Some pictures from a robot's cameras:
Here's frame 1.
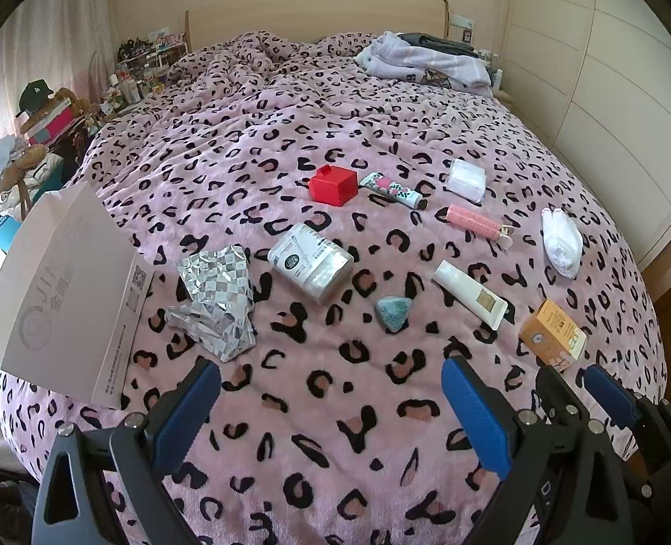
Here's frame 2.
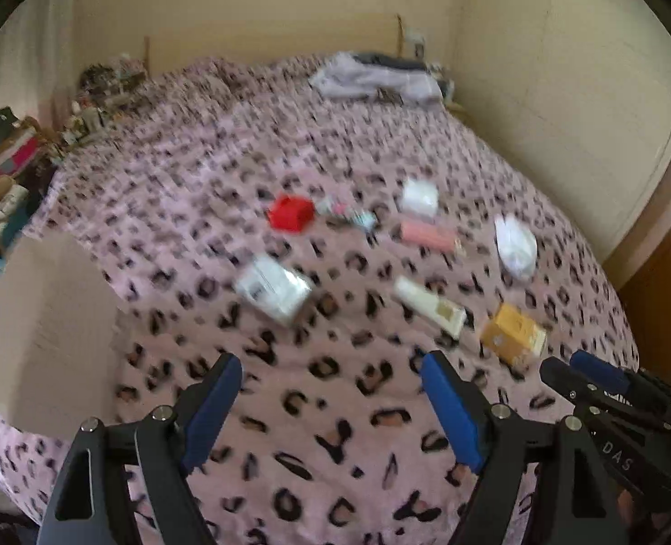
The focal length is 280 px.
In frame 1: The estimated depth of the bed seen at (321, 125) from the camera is 0.54 metres.
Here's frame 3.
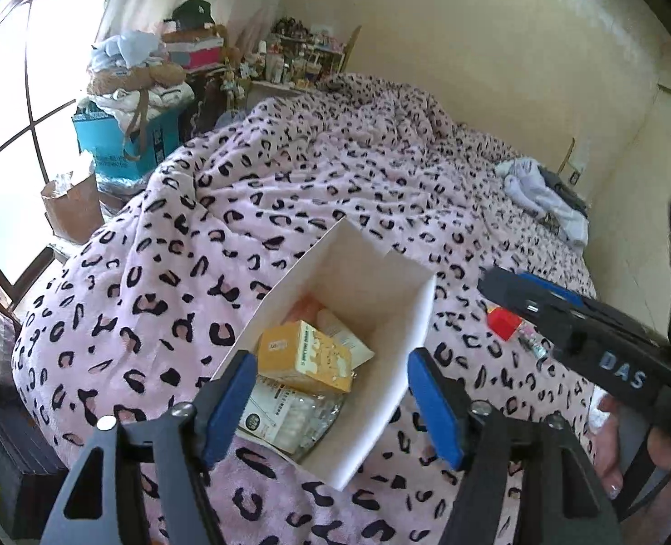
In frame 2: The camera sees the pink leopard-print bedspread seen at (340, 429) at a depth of 0.26 metres.
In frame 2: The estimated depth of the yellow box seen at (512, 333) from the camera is 0.29 metres.
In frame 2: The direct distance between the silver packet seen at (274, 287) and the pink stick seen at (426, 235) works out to 0.24 metres.
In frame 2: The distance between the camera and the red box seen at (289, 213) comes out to 0.39 metres.
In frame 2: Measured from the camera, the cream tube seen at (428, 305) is 0.34 metres away.
